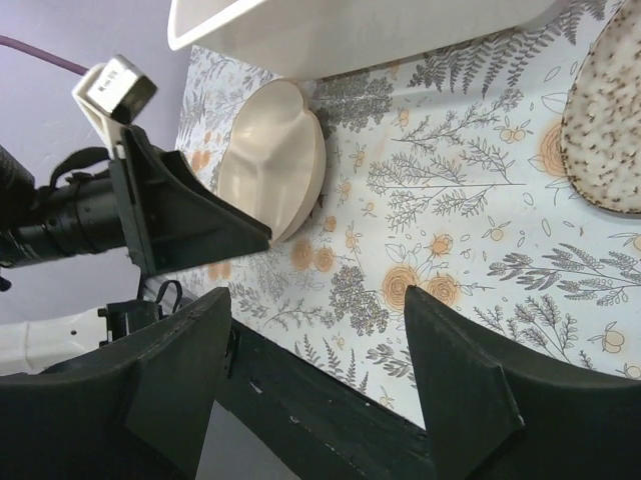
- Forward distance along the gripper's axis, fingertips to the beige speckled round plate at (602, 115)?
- 14.2 centimeters
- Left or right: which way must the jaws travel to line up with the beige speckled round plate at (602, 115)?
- Right
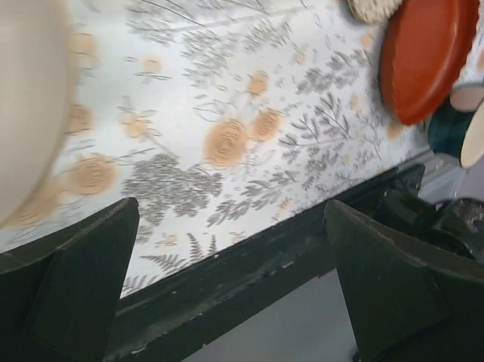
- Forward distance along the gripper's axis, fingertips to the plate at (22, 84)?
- 6.4 centimeters
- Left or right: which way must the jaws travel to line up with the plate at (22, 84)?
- Left
